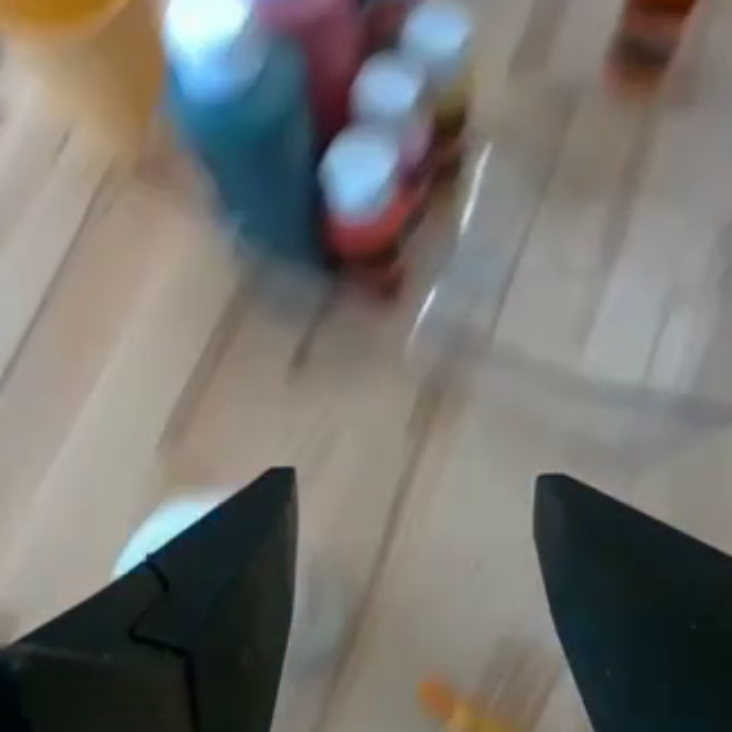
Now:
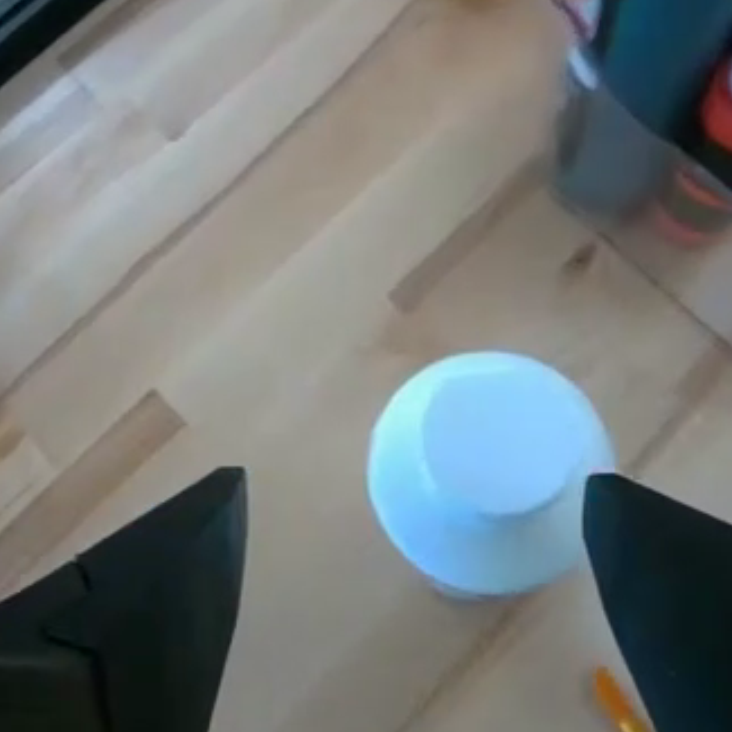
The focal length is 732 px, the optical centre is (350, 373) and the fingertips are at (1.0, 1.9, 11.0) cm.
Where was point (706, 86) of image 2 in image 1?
[322, 215]
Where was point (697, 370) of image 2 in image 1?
[417, 412]
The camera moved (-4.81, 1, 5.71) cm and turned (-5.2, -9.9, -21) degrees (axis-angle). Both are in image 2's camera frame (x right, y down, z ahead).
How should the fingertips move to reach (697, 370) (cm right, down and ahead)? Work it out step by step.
In image 1: (417, 412)
Lens distortion: small
Corrected for the turn = (417, 412) rotated by (5.2, 9.9, 21) degrees = (538, 392)
Shift in x = 538 − 697 = -159 px
Pixels from centre = 538 − 350 = 188 px
Depth = (focal length × move right − pixels from centre × move ahead) / shift = (732 × (-4.81) − 188 × 5.71) / (-159) = (-3520.92 − 1073.48) / (-159) = -4594.4 / (-159) = 28.9 cm
Right of the camera = (x − centre x) × depth / focal length = (697 − 350) × 28.9 / 732 = 13.7 cm
Down from the camera = (y − centre y) × depth / focal length = (370 − 373) × 28.9 / 732 = -0.1 cm
From the fingertips = (right, down, depth) − fingertips = (13.7, -0.1, 28.9) − (1.0, 1.9, 11.0) = (12.7, -2.0, 17.9) cm
Would closing now pinch that exact spot? no
